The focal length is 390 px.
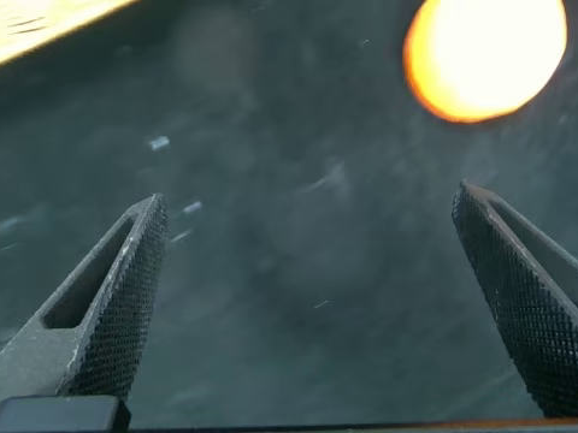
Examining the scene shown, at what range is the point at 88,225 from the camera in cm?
19.0

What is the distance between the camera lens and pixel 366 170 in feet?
0.740

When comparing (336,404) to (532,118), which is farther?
(532,118)

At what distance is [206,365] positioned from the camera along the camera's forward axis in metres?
0.209

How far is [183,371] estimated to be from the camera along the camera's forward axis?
0.206 meters

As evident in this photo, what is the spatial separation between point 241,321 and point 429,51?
0.170 meters

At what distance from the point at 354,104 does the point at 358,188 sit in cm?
4.8

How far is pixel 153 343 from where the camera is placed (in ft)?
0.662

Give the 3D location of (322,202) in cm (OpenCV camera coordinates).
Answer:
(1.9, -0.8, 21.9)

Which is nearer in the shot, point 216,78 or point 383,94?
point 216,78

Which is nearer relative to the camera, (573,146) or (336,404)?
(336,404)

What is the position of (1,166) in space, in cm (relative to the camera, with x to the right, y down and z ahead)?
(-13.6, -2.4, 17.9)

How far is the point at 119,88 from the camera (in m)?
0.189

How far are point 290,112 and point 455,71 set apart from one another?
8.5 centimetres

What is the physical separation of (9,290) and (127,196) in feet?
0.235

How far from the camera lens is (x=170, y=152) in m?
0.197

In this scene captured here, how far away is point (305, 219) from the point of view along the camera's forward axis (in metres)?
0.217

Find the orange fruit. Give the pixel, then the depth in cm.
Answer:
(485, 54), 18.9 cm
